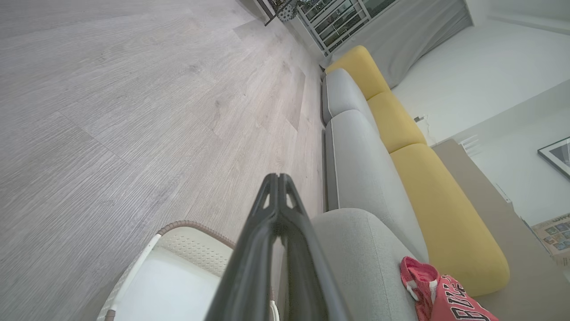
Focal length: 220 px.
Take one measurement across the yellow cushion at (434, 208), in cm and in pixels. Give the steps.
Physical span: about 111.2 cm
Endpoints: (397, 150), (489, 293)
Apparent span = sqrt((489 - 397)^2 + (293 - 150)^2) = 170 px
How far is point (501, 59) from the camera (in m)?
2.268
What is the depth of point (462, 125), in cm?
203.5
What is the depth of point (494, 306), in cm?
105.6
